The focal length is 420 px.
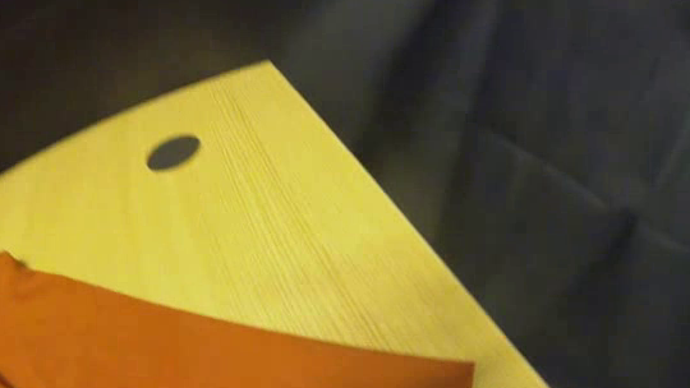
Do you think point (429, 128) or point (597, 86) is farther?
point (429, 128)

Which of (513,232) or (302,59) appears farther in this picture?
(513,232)

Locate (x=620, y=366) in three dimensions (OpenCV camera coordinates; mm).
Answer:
(459, 318, 514)

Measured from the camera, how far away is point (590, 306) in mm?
553

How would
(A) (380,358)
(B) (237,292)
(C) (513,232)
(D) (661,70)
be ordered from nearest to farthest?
1. (A) (380,358)
2. (B) (237,292)
3. (D) (661,70)
4. (C) (513,232)

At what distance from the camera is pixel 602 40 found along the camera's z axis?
43.1cm

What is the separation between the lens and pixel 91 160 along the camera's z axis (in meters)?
0.39

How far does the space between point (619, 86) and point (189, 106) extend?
53.5 centimetres

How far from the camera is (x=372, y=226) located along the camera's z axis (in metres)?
0.28

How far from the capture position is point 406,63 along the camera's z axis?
617mm

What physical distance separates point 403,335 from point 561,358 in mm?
612

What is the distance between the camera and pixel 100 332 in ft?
0.72

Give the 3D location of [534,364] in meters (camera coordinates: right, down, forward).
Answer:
(0.374, 0.380, 0.685)

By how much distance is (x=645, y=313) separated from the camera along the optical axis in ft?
1.53

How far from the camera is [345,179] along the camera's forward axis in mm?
320

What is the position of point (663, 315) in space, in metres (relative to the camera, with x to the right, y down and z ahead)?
(0.462, 0.187, 0.438)

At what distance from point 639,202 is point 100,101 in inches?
28.09

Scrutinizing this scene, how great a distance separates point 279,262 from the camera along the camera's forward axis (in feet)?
0.84

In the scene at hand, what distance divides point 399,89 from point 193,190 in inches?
17.09

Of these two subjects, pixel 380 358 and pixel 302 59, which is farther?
pixel 302 59

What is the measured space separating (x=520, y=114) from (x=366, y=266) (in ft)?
1.51

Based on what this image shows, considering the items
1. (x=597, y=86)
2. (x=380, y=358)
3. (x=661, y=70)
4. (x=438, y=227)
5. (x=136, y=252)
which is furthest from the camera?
(x=438, y=227)

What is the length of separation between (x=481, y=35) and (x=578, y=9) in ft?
0.55
